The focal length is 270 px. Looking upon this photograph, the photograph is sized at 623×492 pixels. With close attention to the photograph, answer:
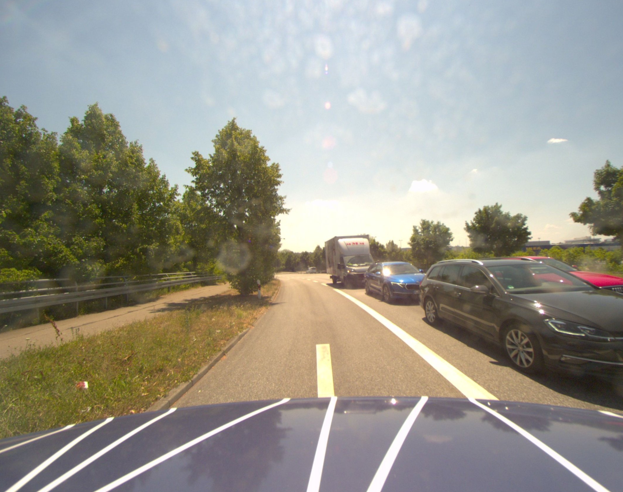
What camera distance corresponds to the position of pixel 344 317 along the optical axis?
25.9ft

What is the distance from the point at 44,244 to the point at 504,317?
41.1 feet

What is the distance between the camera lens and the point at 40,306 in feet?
26.1

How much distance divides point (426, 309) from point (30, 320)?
1043cm

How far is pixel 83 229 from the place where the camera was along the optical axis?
34.3 ft

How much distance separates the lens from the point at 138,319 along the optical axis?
8.68 meters

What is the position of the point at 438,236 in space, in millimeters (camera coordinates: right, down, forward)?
(19741, -1460, 39921)

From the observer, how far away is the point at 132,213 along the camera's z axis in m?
14.2

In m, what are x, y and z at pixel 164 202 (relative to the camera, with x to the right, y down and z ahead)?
(-7.02, -2.04, 13.86)

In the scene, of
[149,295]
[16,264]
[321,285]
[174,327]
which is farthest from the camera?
[321,285]

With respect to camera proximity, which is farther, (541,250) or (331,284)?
(541,250)

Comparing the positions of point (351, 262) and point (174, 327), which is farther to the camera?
point (351, 262)

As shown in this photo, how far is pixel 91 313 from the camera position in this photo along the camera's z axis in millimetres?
9851

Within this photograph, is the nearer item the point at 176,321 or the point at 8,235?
the point at 176,321

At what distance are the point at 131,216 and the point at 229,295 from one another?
5.78 m

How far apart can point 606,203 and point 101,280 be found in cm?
2986

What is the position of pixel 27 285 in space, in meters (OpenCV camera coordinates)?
(-7.45, 1.09, 7.75)

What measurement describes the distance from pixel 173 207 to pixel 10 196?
18.1ft

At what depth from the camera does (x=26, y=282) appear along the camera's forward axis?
759 centimetres

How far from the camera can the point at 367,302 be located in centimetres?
1031

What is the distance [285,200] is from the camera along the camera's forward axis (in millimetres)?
13243

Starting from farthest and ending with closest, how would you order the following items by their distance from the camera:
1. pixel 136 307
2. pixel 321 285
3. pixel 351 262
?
pixel 321 285 → pixel 351 262 → pixel 136 307

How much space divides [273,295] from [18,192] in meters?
9.63
